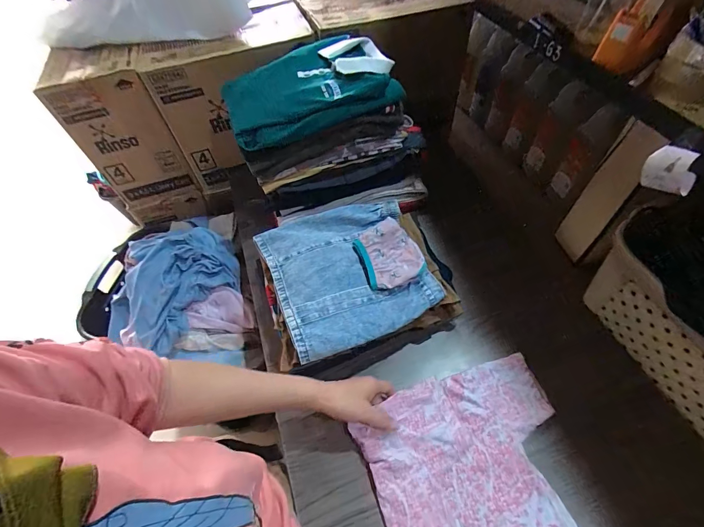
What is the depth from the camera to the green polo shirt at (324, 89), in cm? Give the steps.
Edge pixels: (232, 129), (388, 70)
True size parallel to the image plane ≈ 33.4 cm
Size in the image = sqrt((388 - 232)^2 + (129 - 70)^2) = 167 px
Focal length ≈ 350 px
Depth = focal length * true size / size in the image = 350 * 33.4 / 167 = 70.0 cm
